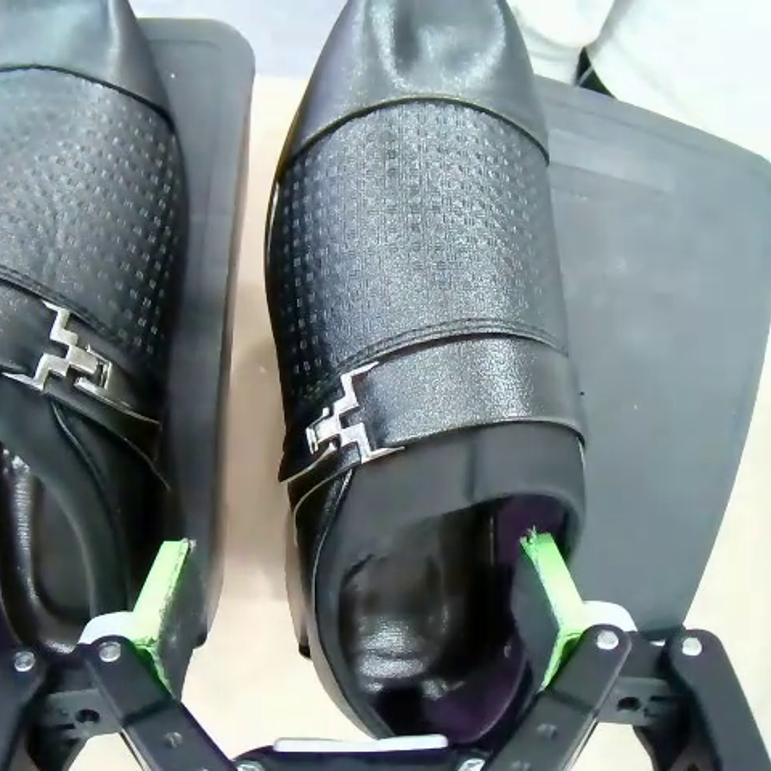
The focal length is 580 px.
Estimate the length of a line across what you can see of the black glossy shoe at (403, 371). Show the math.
True size ≈ 8.0 cm
Endpoints: (281, 381), (567, 359)
Size in pixels = √((567 - 281)² + (381 - 359)²) = 287 px
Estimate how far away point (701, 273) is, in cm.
21.8
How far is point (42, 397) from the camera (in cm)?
12.5
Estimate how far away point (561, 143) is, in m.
0.200
